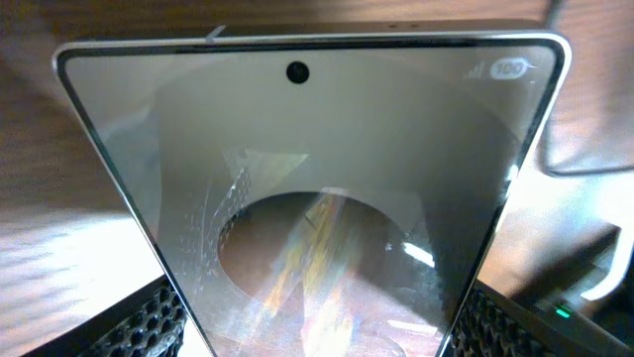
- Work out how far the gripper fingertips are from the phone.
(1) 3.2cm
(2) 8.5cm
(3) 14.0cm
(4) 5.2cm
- (4) 5.2cm
